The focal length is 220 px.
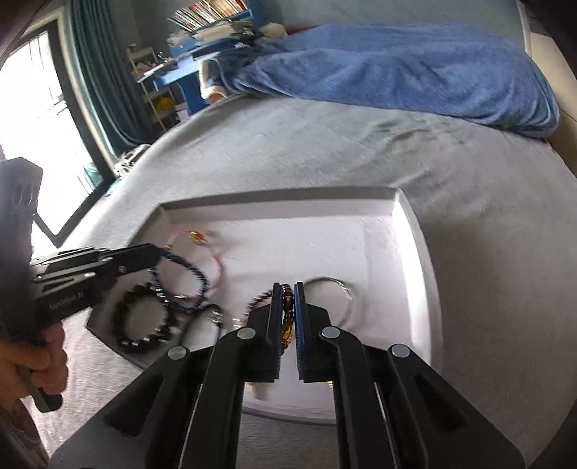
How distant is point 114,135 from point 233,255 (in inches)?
73.29

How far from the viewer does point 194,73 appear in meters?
1.061

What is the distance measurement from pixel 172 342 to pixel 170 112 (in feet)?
7.000

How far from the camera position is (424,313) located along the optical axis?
11.9 cm

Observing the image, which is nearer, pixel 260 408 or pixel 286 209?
pixel 260 408

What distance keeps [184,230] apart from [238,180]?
0.114 m

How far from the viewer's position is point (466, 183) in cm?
23.2

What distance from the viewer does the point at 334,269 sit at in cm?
18.3

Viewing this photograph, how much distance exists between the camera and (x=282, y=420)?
0.109 metres

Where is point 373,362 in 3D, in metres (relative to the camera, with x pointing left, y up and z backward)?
(-0.029, -0.042, -0.061)

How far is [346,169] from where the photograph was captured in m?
0.290

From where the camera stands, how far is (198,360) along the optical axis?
0.064 m

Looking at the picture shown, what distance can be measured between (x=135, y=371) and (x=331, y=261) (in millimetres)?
212

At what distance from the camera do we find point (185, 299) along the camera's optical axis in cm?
19.0

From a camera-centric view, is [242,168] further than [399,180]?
Yes

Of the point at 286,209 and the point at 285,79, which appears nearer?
the point at 286,209

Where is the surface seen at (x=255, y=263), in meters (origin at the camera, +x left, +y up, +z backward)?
(0.029, -0.025, -0.205)

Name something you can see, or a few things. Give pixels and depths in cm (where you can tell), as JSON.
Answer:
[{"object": "tray", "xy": [414, 253], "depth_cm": 15.0}, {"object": "silver bangle", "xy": [341, 284]}, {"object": "black large-bead bracelet", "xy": [139, 321]}, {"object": "dark purple beaded bracelet", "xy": [286, 307]}]
